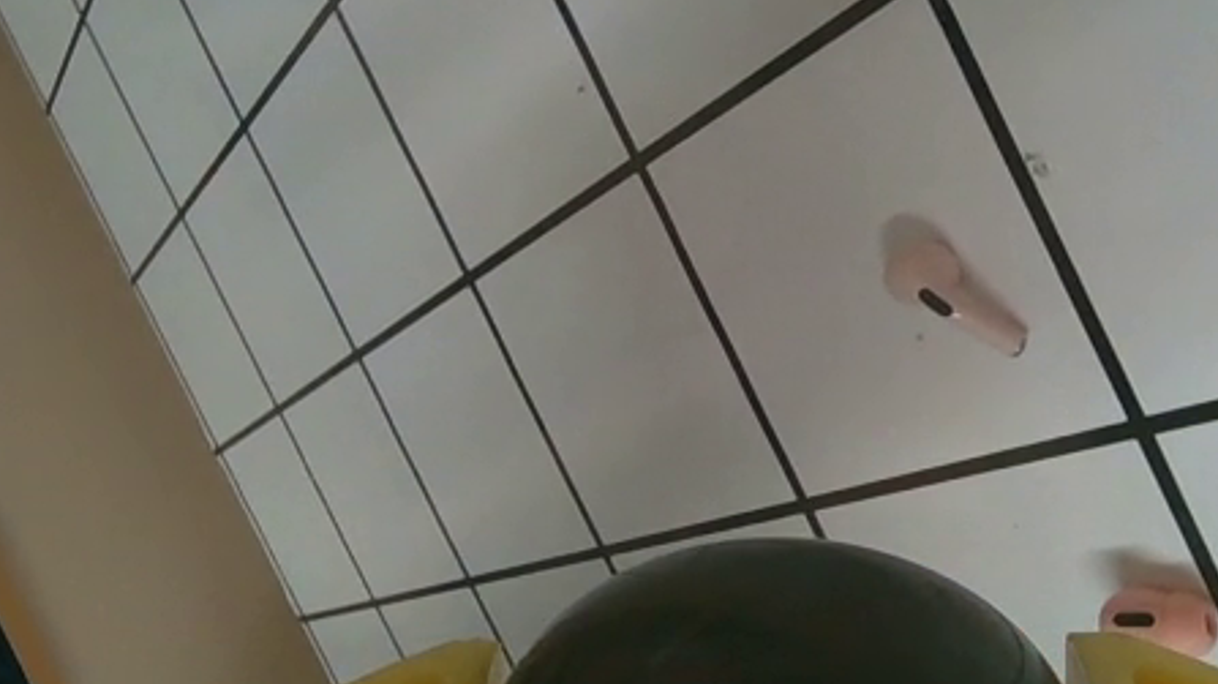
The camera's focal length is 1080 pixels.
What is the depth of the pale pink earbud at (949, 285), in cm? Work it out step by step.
Real size ≈ 3.0 cm
Edge pixels: (893, 256), (1021, 322)
Apparent size = sqrt((1021 - 893)^2 + (322 - 256)^2) = 144 px
Distance from the camera = focal length * real size / apparent size = 1080 * 3.0 / 144 = 22.5 cm
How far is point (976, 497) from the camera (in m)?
0.246
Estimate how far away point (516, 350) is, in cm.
35.0
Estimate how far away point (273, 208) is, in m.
0.428
